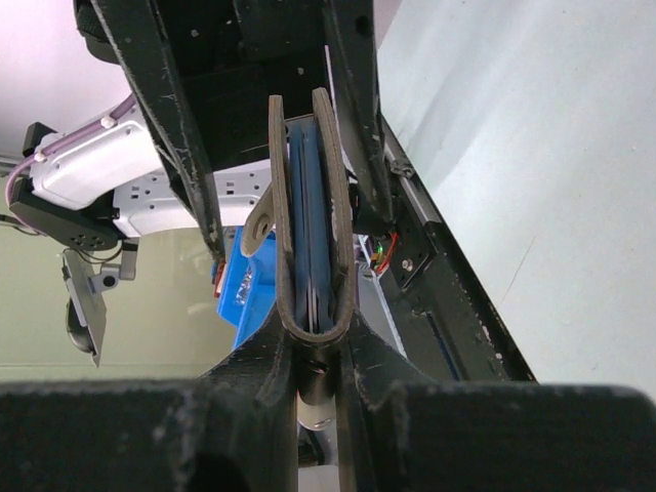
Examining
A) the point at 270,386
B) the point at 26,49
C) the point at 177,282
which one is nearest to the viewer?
the point at 270,386

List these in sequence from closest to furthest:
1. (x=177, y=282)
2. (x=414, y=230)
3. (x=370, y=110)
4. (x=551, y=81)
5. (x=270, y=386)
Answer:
(x=270, y=386), (x=370, y=110), (x=551, y=81), (x=414, y=230), (x=177, y=282)

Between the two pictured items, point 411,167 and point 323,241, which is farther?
point 411,167

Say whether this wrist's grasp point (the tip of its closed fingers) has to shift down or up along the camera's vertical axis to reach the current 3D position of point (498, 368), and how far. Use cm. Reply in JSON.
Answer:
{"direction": "down", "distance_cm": 9.3}

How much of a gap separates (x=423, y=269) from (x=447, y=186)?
0.317 ft

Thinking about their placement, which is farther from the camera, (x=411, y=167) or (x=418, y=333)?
(x=411, y=167)

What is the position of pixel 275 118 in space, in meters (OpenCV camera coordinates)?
(-0.015, -0.035, 0.121)

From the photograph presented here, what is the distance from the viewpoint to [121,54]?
171 mm

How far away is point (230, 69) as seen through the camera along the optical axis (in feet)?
0.697

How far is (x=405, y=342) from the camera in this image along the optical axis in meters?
0.521

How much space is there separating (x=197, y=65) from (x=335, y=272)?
0.155m

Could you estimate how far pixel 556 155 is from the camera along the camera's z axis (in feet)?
1.216

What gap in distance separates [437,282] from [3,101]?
0.696 meters

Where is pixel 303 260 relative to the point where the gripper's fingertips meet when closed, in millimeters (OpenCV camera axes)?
(-3, -14, -45)

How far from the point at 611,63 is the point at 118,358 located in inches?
64.66

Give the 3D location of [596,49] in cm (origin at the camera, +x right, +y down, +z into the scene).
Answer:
(21.1, -15.4, 34.8)

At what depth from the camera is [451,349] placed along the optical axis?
1.485 ft

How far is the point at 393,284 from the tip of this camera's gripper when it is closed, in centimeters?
41.4

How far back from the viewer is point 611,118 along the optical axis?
13.02 inches

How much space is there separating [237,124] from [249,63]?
3.1cm

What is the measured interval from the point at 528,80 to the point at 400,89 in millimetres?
220

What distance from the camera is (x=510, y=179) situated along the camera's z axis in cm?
41.1

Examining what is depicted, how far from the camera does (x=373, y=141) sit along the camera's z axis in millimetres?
177

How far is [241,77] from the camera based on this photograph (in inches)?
8.48

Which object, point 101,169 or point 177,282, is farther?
point 177,282

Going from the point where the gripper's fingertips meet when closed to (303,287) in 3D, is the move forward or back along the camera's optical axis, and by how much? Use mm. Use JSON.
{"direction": "back", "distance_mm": 46}

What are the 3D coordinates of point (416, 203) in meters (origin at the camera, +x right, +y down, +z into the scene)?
(0.107, -0.051, 0.535)
